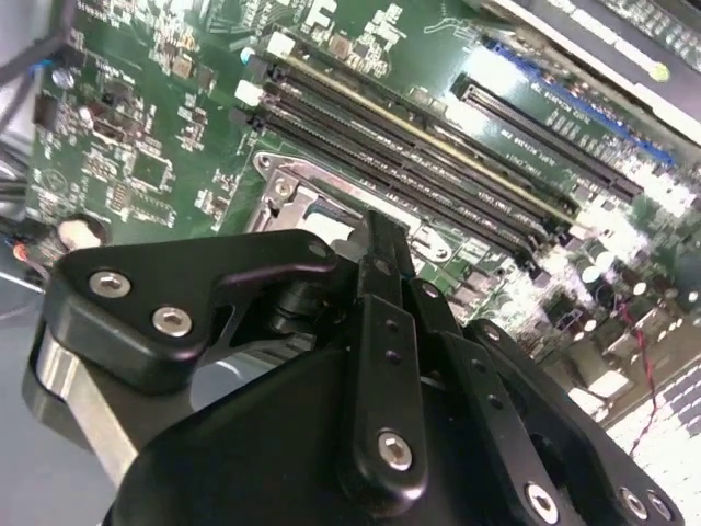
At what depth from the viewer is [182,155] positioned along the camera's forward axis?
7.69 inches

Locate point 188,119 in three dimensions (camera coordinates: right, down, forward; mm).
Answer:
(-69, -61, 187)

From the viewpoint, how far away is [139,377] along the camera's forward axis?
66 millimetres

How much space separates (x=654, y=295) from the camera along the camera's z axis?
21.3 cm

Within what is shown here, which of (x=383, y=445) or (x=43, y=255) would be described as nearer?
(x=383, y=445)

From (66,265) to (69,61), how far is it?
15.1 centimetres

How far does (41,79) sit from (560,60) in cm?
19.8

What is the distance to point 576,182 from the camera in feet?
0.631

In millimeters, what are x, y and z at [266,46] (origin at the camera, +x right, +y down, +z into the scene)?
(-29, -76, 154)

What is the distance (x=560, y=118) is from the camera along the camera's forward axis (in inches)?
7.03

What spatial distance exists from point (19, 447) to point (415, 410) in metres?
0.334

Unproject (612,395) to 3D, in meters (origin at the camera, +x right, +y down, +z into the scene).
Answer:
(0.136, 0.069, 0.221)

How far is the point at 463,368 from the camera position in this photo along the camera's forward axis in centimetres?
8.9

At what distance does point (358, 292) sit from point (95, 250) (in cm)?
5.6

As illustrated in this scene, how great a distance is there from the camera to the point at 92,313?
65 millimetres

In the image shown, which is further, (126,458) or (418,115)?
(418,115)

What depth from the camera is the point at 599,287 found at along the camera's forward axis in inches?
8.39

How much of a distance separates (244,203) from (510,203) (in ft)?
0.405

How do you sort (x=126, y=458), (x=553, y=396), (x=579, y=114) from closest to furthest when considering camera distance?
(x=126, y=458)
(x=553, y=396)
(x=579, y=114)

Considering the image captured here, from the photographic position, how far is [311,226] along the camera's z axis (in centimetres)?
20.2

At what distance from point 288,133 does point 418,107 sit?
0.182 ft

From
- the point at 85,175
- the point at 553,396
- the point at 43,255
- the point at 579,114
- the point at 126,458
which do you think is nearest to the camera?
the point at 126,458
